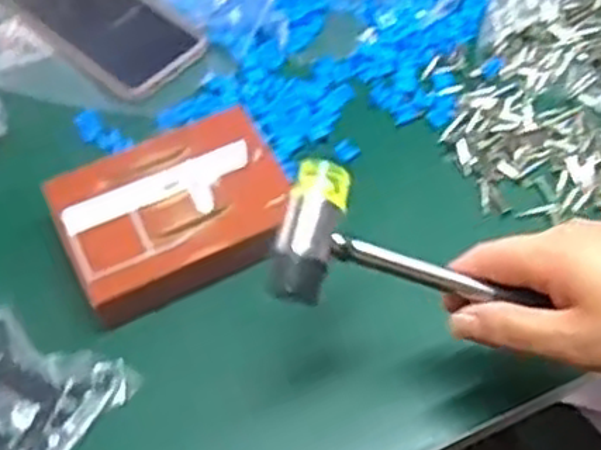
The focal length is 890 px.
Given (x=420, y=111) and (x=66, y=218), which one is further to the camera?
(x=420, y=111)

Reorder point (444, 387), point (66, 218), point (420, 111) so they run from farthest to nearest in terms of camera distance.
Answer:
point (420, 111) > point (66, 218) > point (444, 387)

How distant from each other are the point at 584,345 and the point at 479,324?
55 mm

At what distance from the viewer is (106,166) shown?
0.572m

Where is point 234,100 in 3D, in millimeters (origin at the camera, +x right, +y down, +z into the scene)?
(-47, -89, 636)

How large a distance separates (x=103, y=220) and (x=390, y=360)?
0.635ft

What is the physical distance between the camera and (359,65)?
0.645m

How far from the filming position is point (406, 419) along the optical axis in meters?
0.491

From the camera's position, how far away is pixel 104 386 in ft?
1.669

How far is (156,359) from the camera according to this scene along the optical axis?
20.24 inches

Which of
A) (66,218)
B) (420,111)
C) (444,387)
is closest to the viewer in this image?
(444,387)

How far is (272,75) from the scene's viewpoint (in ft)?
2.122

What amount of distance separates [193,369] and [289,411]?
60 millimetres

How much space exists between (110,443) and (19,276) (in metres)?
0.152

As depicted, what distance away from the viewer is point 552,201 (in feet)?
1.870

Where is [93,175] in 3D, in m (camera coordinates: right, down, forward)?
(-0.131, -0.032, 0.568)

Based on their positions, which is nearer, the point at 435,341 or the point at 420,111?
the point at 435,341

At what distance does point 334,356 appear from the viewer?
506 mm

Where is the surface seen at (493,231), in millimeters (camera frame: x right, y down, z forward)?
(124, 4, 567)

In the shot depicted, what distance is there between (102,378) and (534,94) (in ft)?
1.147

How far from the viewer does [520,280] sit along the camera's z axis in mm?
432

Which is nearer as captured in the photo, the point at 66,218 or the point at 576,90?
the point at 66,218

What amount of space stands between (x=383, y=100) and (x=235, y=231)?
16.1 centimetres
